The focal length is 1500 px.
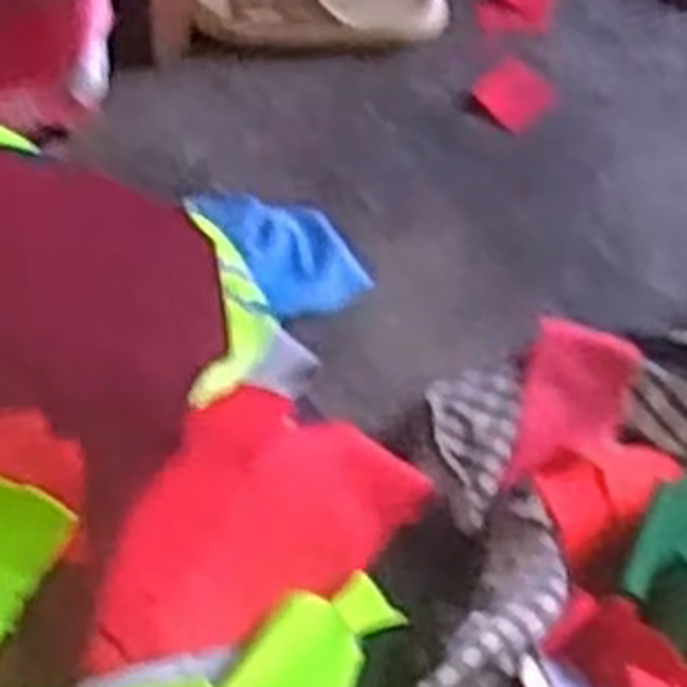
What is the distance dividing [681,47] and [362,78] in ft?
0.945

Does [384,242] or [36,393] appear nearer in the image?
[36,393]

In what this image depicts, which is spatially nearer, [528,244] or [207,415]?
[207,415]

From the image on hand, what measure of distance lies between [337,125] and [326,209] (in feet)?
0.293

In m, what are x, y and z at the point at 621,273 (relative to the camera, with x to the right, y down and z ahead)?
(0.210, -0.053, 1.145)

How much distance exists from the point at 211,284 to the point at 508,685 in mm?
398

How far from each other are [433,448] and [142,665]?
1.753 ft

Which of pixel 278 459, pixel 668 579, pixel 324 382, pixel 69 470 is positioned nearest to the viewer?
pixel 69 470

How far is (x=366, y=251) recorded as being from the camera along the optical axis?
1.150 meters

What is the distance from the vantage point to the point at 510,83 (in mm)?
1243

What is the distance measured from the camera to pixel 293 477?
522 millimetres

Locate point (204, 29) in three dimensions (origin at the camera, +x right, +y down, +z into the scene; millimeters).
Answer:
(-116, -263, 1239)

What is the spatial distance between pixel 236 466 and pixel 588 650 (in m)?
0.480

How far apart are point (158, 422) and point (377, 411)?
0.584m

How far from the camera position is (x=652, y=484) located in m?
0.976

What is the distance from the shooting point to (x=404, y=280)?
1141mm

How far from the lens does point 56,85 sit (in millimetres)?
937

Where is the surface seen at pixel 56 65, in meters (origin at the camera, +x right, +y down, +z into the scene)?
(-0.180, -0.175, 0.927)

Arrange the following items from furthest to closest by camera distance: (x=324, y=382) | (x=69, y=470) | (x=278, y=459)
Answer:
(x=324, y=382) → (x=278, y=459) → (x=69, y=470)

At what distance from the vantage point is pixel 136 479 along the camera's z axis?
0.476m

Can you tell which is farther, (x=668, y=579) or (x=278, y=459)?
(x=668, y=579)

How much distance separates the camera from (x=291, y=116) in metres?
1.220

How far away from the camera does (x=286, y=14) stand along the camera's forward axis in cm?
122.0
